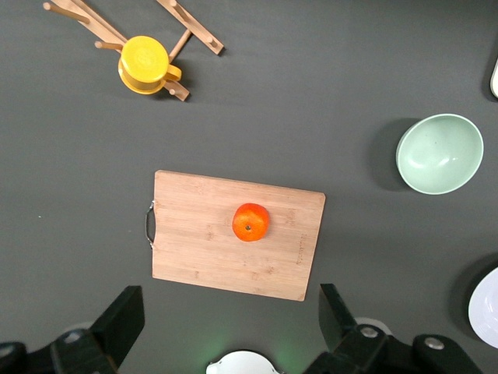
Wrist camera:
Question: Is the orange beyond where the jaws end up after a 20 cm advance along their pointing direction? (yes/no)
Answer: yes

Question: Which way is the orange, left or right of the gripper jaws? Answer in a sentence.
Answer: Relative to my fingers, the orange is on my right.

